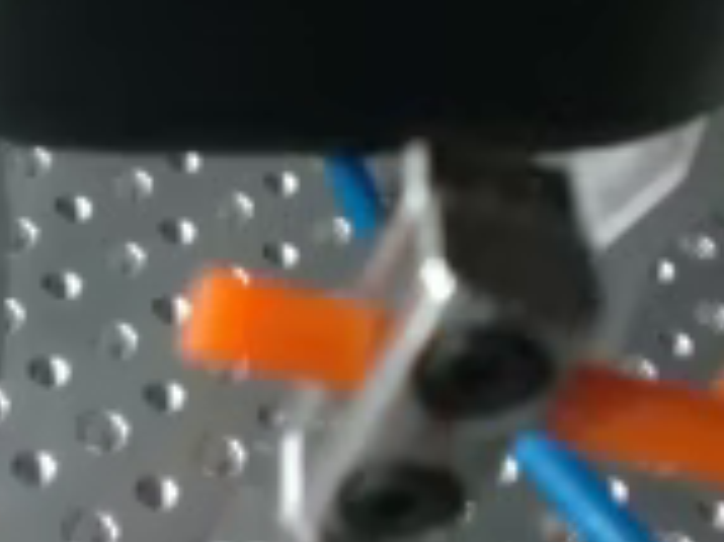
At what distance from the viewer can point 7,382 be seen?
0.804 ft

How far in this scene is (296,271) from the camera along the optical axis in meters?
0.286

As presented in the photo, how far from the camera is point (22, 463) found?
239mm

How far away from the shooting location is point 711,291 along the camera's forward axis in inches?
12.71

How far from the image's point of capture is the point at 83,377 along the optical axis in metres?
0.252

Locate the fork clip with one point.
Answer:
[286, 331]

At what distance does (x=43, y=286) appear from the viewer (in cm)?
26.2

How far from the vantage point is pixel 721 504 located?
28.3 cm
